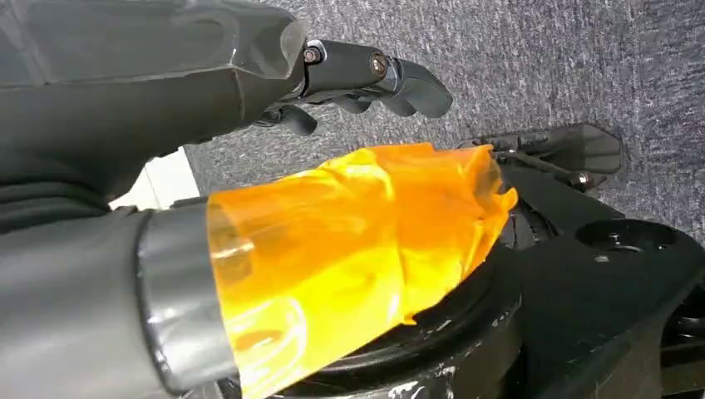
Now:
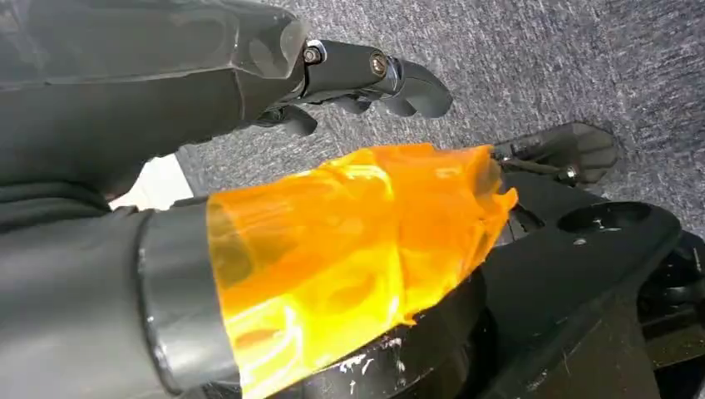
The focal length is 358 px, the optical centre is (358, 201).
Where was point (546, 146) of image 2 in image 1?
[552, 144]
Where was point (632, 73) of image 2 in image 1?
[654, 82]
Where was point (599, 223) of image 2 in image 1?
[615, 238]
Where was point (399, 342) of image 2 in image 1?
[452, 371]
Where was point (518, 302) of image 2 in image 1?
[545, 320]
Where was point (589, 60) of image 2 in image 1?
[614, 61]
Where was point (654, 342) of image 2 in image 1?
[666, 371]
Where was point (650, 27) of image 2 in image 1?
[683, 36]
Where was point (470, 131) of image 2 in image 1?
[478, 117]
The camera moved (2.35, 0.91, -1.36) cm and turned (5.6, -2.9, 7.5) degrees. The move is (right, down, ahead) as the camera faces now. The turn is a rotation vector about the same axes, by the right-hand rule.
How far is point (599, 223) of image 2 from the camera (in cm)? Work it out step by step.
Match in image 1: (615, 238)
Lens distortion: small
With the camera's turn undone = (615, 238) rotated by (-5.6, 2.9, -7.5) degrees = (652, 239)
Disparity in x = 652 - 599 = 53 px
Pixels from centre = 652 - 358 = 294 px
Depth = (focal length · move right - pixels from centre · move ahead) / disparity = (358 · 2.35 - 294 · (-1.36)) / 53 = (841.3 - (-399.84)) / 53 = 1241.14 / 53 = 23.4 cm
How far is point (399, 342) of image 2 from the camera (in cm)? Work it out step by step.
Match in image 1: (452, 371)
Lens distortion: small
With the camera's turn undone = (452, 371) rotated by (-5.6, 2.9, -7.5) degrees = (503, 403)
Disparity in x = 503 - 399 = 104 px
Pixels from centre = 503 - 358 = 145 px
Depth = (focal length · move right - pixels from centre · move ahead) / disparity = (358 · 2.35 - 145 · (-1.36)) / 104 = (841.3 - (-197.2)) / 104 = 1038.5 / 104 = 10.0 cm
